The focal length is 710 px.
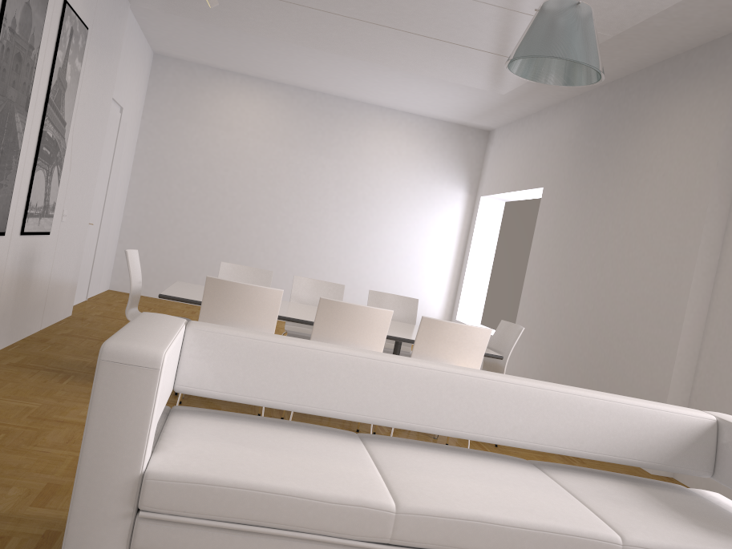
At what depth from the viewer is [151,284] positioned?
410 inches

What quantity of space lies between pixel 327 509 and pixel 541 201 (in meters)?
7.07

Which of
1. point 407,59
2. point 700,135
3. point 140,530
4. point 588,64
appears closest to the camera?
point 140,530

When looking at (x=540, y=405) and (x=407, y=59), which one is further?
(x=407, y=59)

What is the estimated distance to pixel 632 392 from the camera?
601 cm

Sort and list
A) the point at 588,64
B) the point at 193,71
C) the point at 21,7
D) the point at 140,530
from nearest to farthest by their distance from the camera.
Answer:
1. the point at 140,530
2. the point at 588,64
3. the point at 21,7
4. the point at 193,71

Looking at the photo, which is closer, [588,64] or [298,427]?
[298,427]

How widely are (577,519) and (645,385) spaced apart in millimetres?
3852

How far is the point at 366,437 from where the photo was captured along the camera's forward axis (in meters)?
2.86

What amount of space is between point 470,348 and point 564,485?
1.89 meters

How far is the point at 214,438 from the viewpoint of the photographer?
2410mm

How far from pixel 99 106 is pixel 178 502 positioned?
5746 millimetres

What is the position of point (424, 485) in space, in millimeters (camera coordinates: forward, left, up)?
(2363, -193, -698)

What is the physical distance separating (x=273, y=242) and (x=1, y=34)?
6.68m

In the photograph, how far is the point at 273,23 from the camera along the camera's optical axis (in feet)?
23.2

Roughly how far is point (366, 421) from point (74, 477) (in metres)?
1.42

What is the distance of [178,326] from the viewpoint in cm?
255

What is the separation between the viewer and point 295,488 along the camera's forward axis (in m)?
2.11

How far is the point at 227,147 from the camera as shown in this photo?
34.4 feet

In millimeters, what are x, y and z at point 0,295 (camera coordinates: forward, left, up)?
(5047, 2625, -150)

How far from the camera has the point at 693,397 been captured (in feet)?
18.1

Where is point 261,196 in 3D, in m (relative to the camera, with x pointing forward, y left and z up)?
(10.61, 1.56, 1.17)

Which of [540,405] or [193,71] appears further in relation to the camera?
[193,71]
